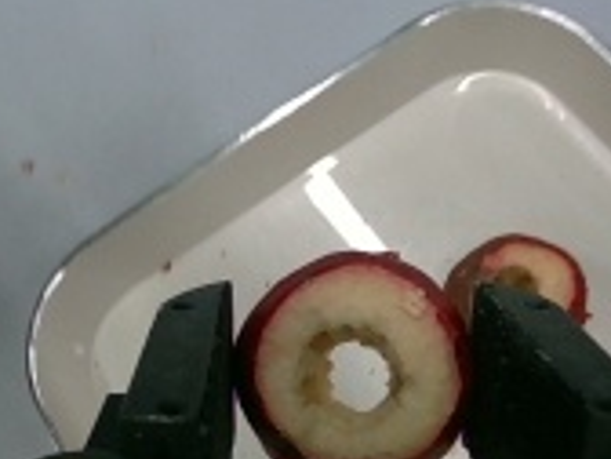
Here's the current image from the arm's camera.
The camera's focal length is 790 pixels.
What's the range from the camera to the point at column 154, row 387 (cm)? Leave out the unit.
7.6

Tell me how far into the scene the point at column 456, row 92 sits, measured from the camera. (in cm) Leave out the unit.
20.5

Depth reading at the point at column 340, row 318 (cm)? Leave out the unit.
8.1

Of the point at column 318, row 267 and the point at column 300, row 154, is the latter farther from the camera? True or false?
True.

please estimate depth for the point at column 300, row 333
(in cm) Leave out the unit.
8.1

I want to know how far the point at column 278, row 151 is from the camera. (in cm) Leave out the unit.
19.7

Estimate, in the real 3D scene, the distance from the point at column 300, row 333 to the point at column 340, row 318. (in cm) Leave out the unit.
0.4

